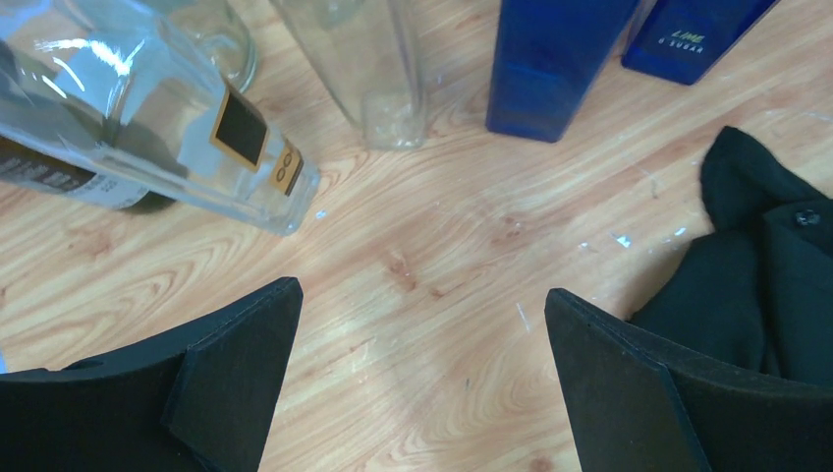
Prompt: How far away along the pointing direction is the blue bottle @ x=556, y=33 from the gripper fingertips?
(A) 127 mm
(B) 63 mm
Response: A

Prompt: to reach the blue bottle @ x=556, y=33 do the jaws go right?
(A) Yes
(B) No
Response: A

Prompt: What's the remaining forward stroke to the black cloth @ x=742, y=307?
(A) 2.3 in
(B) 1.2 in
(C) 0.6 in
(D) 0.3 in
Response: A

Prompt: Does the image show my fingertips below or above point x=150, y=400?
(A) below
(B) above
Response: B

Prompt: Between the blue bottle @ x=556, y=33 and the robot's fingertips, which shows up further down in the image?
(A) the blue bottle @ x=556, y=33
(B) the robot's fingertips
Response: B

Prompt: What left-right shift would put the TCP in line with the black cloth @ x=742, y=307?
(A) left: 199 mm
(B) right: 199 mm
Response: B

